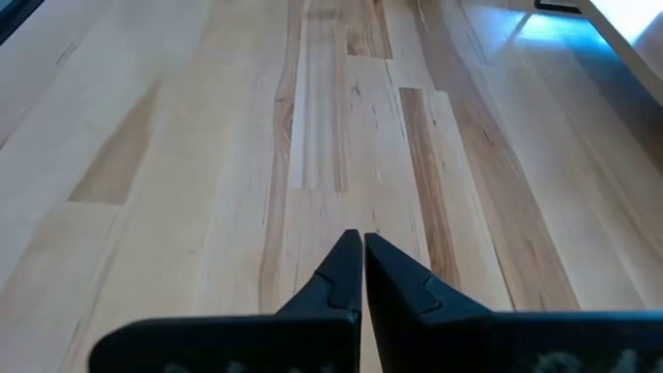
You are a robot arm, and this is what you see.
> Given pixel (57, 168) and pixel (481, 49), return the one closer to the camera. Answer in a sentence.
Pixel (57, 168) is nearer.
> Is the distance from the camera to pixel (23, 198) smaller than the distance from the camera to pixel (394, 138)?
Yep.
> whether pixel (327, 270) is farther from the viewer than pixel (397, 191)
Nope.
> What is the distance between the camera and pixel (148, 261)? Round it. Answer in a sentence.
The camera is 18 cm from pixel (148, 261).
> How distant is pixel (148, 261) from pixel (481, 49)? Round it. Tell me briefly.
Close to 35 cm.
